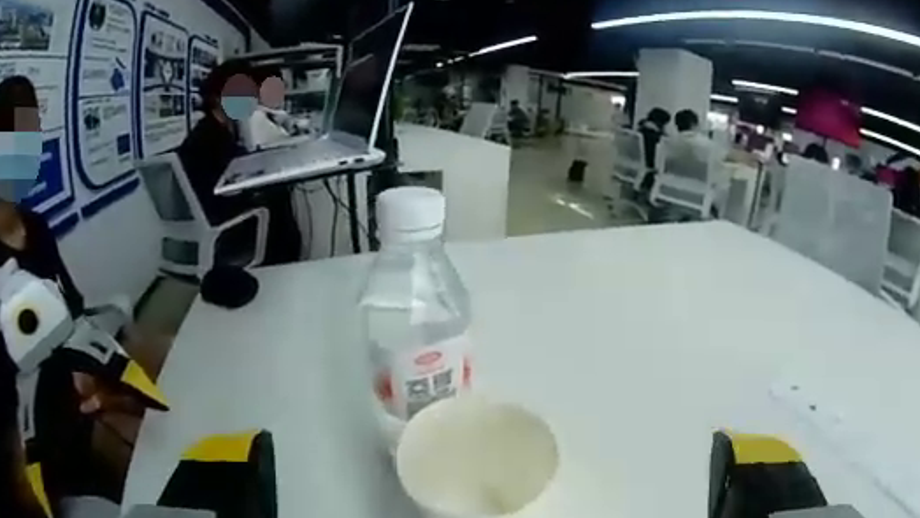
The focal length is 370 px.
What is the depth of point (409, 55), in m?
4.763
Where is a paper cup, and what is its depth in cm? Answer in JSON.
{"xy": [476, 459], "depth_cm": 17.9}
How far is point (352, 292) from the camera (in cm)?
43.9
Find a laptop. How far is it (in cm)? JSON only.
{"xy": [367, 106], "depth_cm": 53.9}
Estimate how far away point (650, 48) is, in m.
4.353
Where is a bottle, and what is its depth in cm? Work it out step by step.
Pixel: (413, 299)
Edge pixels: (364, 322), (470, 308)
Apparent span = √((470 - 364)² + (322 - 308)²) = 107 px
True span ≈ 5.3 cm
Depth = focal length · true span / apparent span = 370 · 5.3 / 107 = 18.3 cm
